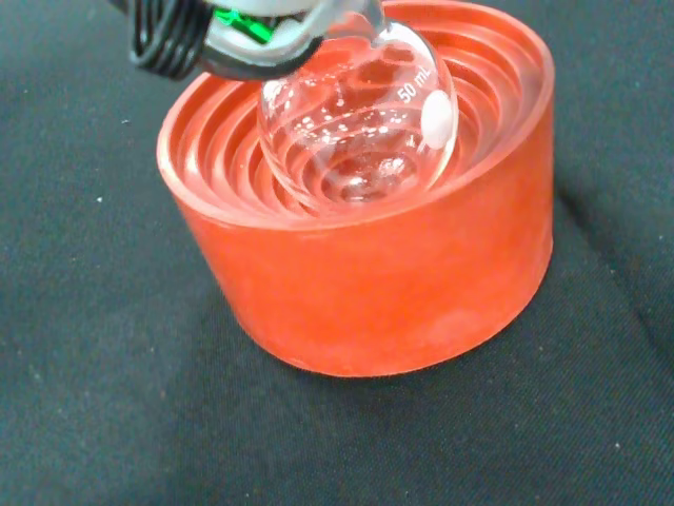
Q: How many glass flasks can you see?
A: Just one.
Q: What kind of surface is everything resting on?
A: Everything is resting on a dark, black-looking fabric surface.
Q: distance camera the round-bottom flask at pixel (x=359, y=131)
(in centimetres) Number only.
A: 14.8
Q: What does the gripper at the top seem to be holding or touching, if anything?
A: It seems to be at the neck of a clear glass round-bottom flask.
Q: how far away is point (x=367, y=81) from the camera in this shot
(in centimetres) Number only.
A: 14.5
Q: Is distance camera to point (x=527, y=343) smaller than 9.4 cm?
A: no
